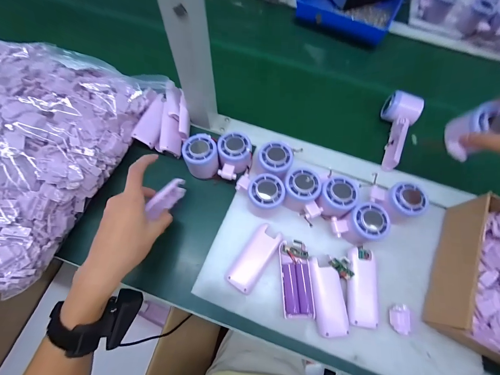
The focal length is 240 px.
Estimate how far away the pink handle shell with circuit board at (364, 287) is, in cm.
35.6
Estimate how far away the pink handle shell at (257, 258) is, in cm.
36.3
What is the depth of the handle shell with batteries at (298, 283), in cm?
35.1
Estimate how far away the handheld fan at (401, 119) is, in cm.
45.6
